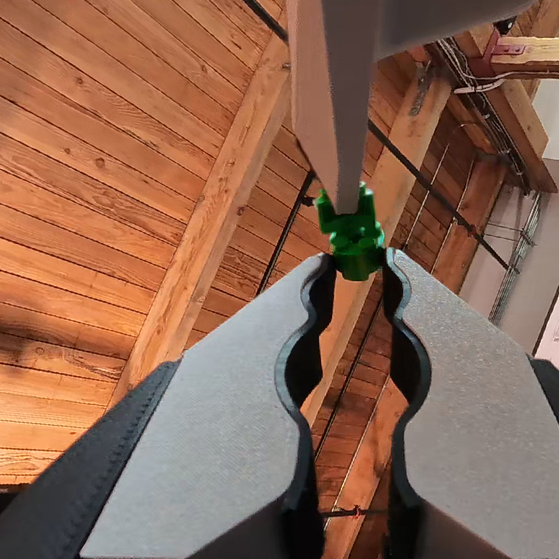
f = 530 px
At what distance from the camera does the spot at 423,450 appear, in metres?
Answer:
about 0.07 meters
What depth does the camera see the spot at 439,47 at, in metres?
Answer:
about 3.46 meters
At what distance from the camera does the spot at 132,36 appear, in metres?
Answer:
about 2.57 meters
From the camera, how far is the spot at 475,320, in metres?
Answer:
about 0.10 meters
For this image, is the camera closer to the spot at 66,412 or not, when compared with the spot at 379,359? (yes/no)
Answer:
yes
